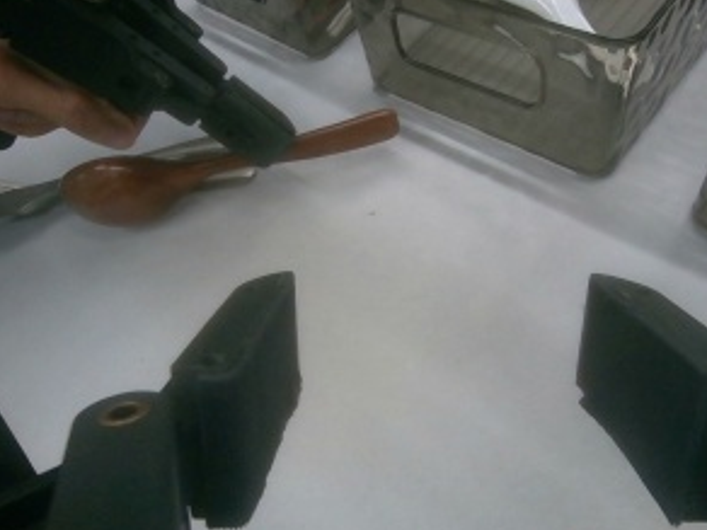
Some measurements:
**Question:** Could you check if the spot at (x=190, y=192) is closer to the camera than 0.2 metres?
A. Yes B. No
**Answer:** B

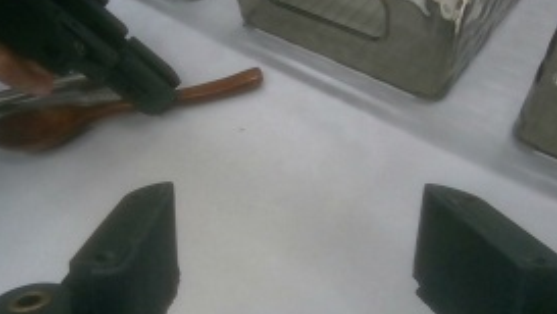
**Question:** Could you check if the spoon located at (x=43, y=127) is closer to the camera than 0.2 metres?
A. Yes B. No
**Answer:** B

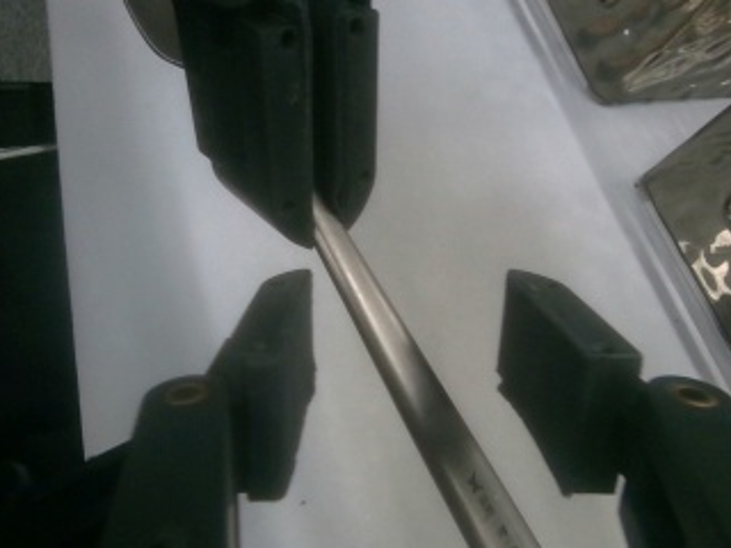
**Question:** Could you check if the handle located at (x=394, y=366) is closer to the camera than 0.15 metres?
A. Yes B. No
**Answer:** A

